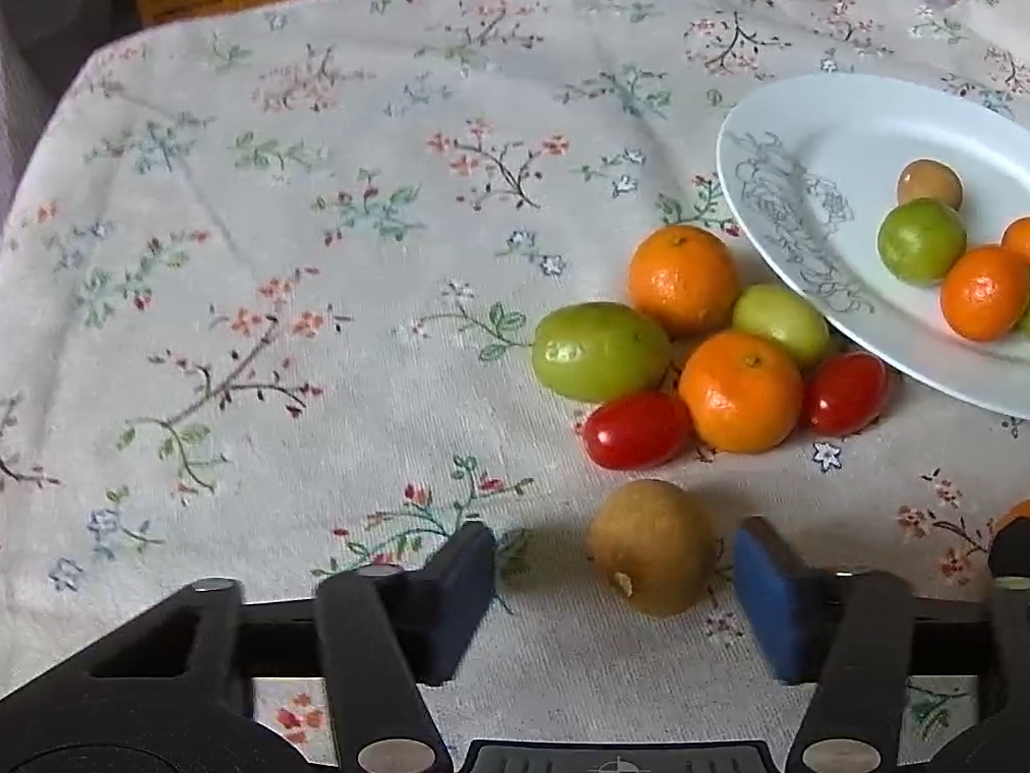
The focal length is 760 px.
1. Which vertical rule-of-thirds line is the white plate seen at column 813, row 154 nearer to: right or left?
right
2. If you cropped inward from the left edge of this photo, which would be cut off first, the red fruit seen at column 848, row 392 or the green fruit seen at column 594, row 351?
the green fruit
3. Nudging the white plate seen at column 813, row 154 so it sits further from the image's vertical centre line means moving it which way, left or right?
right
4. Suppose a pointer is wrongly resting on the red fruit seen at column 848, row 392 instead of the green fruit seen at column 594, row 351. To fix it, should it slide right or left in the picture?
left
